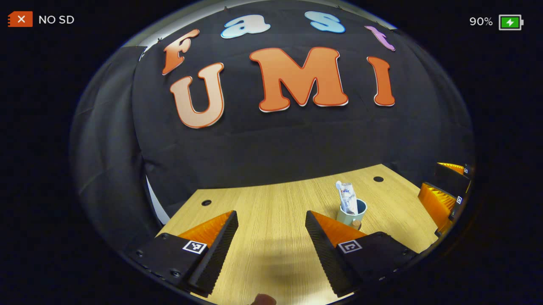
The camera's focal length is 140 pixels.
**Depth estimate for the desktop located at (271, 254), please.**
roughly 28.6 centimeters

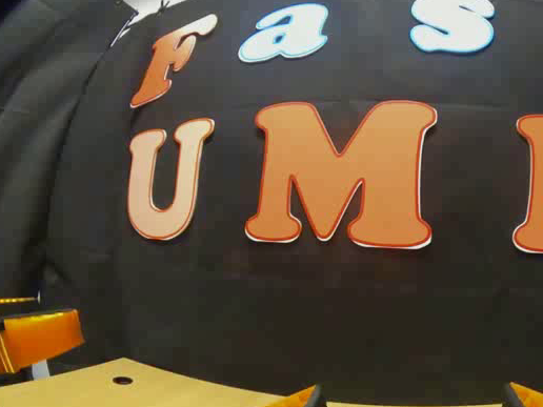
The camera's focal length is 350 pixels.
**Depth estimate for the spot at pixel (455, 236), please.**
roughly 52.4 centimeters

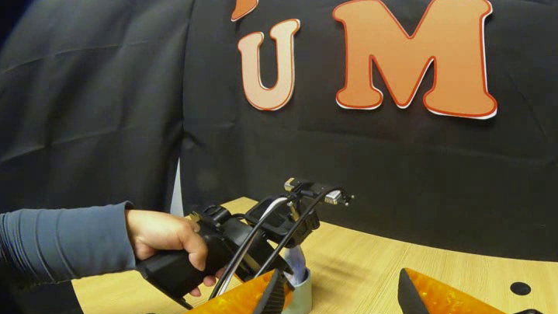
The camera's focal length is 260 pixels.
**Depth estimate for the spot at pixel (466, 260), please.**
roughly 39.1 centimeters

